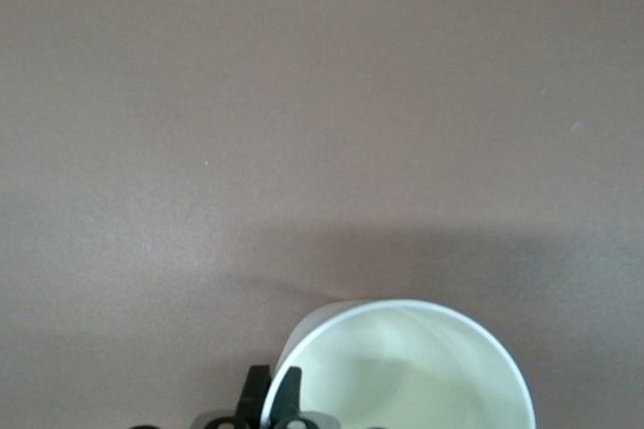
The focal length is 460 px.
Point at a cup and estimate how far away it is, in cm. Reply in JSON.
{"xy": [409, 368], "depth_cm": 19.4}
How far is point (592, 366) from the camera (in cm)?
21.3
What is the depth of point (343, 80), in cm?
22.0
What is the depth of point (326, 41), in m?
0.221
